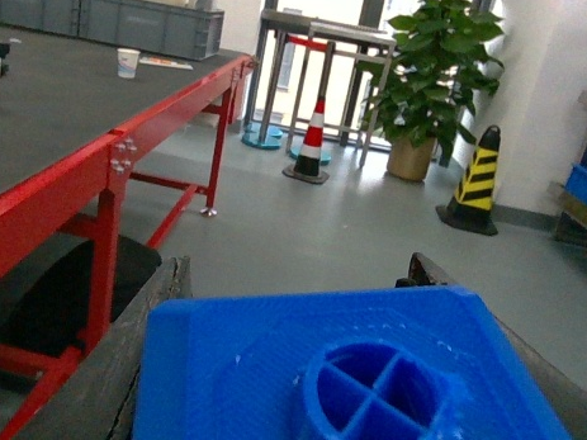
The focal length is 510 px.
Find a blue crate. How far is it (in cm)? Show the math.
Pixel: (403, 364)
Edges: (142, 363), (521, 363)
Apparent size = 521 - 142 = 379 px
Actual size ≈ 4.6 cm
Depth = focal length * actual size / apparent size = 510 * 4.6 / 379 = 6.2 cm
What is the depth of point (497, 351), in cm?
6.3
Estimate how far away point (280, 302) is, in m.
0.067
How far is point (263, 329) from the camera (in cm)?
6.5
